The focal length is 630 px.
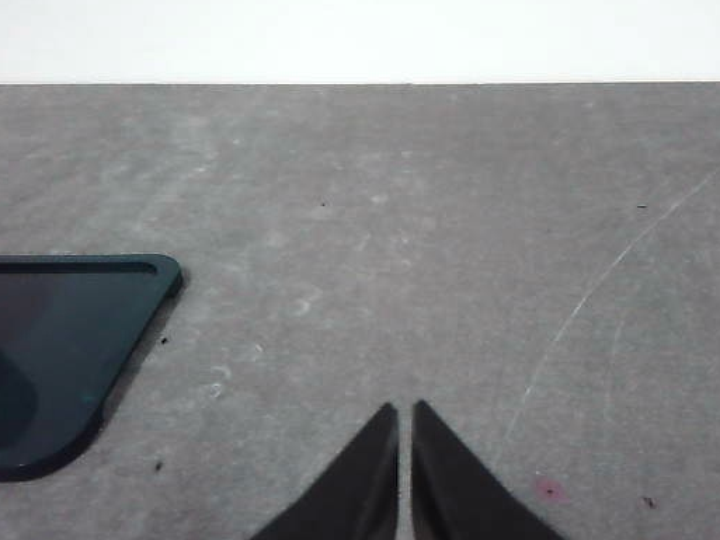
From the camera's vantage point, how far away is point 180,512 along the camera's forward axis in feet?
0.817

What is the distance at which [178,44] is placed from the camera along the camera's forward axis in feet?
2.273

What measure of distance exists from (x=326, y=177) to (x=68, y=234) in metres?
0.185

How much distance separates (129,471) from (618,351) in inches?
9.11

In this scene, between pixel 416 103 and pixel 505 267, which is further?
pixel 416 103

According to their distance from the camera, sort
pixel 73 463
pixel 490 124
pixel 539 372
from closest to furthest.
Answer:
pixel 73 463, pixel 539 372, pixel 490 124

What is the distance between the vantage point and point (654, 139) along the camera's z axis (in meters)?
0.534

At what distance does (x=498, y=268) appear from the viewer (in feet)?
1.239

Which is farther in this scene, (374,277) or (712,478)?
(374,277)

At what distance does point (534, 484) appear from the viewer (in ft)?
0.812

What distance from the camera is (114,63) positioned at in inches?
28.07

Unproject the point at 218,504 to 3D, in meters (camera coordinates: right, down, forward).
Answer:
(-0.055, 0.091, 0.251)

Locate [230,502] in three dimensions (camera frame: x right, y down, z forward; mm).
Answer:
(-50, 91, 251)

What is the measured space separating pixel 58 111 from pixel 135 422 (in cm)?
47.6

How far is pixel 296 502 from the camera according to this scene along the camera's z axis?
8.5 cm

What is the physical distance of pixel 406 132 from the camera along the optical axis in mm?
574

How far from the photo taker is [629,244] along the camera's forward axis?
0.393 m

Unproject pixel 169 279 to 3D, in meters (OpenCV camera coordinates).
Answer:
(-0.110, 0.006, 0.375)

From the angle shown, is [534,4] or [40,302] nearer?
[40,302]

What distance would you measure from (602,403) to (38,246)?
1.180 ft

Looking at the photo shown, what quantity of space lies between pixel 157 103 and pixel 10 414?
0.445 m

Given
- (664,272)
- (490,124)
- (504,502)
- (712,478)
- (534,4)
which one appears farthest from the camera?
(534,4)

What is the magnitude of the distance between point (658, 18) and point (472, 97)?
0.201 meters
